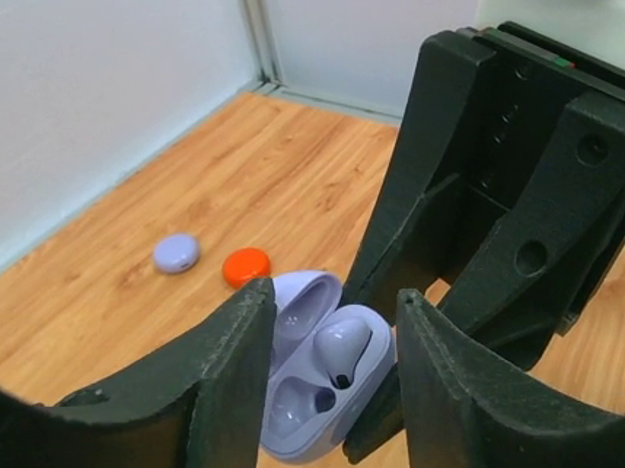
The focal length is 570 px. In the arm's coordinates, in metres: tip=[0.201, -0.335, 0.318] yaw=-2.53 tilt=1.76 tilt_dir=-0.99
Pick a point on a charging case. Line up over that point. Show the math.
Charging case: at (311, 416)
Where the gripper would land: (337, 323)
Gap right in the image ≈ -0.009 m
Gap up in the image ≈ -0.018 m
Image right, in the arm's axes = (cos(yaw), sin(yaw)) = (cos(-2.53), sin(-2.53)) = (-0.819, -0.574)
Image up, in the arm's axes = (-sin(yaw), cos(yaw)) = (0.574, -0.819)
Move = gap right × image right + gap up × image up = -0.009 × (-0.819, -0.574) + (-0.018) × (0.574, -0.819) = (-0.003, 0.020) m
New position = tip + move = (0.201, -0.335) + (-0.003, 0.020) = (0.198, -0.315) m
Length of the move = √((-0.003)² + 0.020²) = 0.02022 m
Lined up before moving (within 0.02 m)? 0.02022 ≥ 0.02, so no
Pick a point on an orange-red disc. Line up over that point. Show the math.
Orange-red disc: at (248, 263)
Where the gripper would land: (337, 323)
Gap right in the image ≈ -0.135 m
Gap up in the image ≈ 0.317 m
Image right, in the arm's axes = (cos(yaw), sin(yaw)) = (cos(-2.53), sin(-2.53)) = (-0.819, -0.574)
Image up, in the arm's axes = (-sin(yaw), cos(yaw)) = (0.574, -0.819)
Move = gap right × image right + gap up × image up = -0.135 × (-0.819, -0.574) + 0.317 × (0.574, -0.819) = (0.293, -0.182) m
New position = tip + move = (0.201, -0.335) + (0.293, -0.182) = (0.494, -0.517) m
Length of the move = √(0.293² + (-0.182)²) = 0.345 m
Lined up before moving (within 0.02 m)? 0.345 ≥ 0.02, so no
